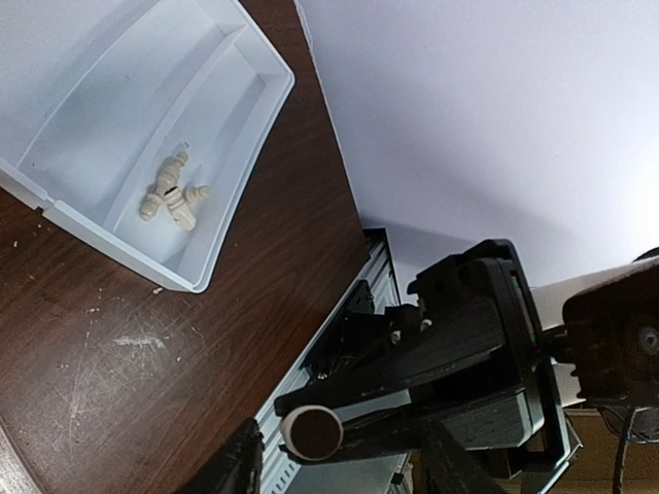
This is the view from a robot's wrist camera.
- camera depth of the surface at (368, 57) (millimeters): 495
- the surface at (505, 467) camera range (millimeters): 117
- distance between the surface at (593, 173) and the surface at (359, 277) (millimeters): 425
